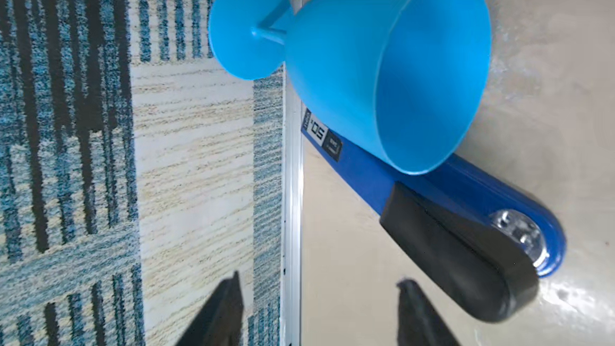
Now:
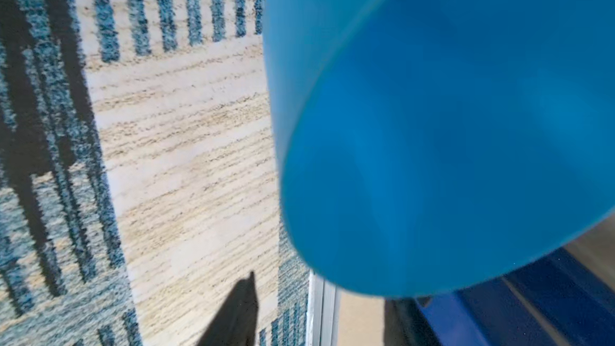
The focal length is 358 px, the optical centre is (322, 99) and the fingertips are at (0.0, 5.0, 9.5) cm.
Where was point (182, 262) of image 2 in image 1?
[179, 230]
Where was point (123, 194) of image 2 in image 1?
[143, 159]
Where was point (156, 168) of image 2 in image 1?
[166, 143]
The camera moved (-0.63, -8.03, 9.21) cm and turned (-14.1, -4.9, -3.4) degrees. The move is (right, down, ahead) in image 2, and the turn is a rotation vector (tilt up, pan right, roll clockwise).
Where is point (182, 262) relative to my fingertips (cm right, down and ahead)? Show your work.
Same point in image 1: (179, 230)
Lens distortion: small
With the camera's turn undone = (179, 230) rotated by (14.1, 4.9, 3.4) degrees = (216, 127)
Disparity in y = 127 − 262 = -135 px
Pixels from centre = 127 − 99 = 28 px
Depth = (focal length × move down − pixels from centre × move ahead) / disparity = (358 × (-8.03) − 28 × 9.21) / (-135) = (-2874.74 − 257.88) / (-135) = -3132.62 / (-135) = 23.2 cm
Right of the camera ≈ -9.0 cm
Down from the camera ≈ 9.9 cm
From the fingertips = (right, down, depth) − fingertips = (-9.0, 9.9, 23.2) − (0.0, 5.0, 9.5) = (-9.0, 4.9, 13.7) cm
Would closing now pinch that exact spot? no
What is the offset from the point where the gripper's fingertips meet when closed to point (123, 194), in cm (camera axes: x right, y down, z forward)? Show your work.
Same point in image 1: (143, 159)
Lens distortion: small
With the camera's turn undone = (143, 159) rotated by (14.1, 4.9, 3.4) degrees = (180, 60)
Disparity in y = 60 − 194 = -134 px
Pixels from centre = 60 − 99 = -39 px
Depth = (focal length × move down − pixels from centre × move ahead) / disparity = (358 × (-8.03) − (-39) × 9.21) / (-134) = (-2874.74 − (-359.19)) / (-134) = -2515.55 / (-134) = 18.8 cm
Right of the camera ≈ -10.5 cm
Down from the camera ≈ 4.7 cm
From the fingertips = (right, down, depth) − fingertips = (-10.5, 4.7, 18.8) − (0.0, 5.0, 9.5) = (-10.5, -0.3, 9.3) cm
Would closing now pinch that exact spot? no
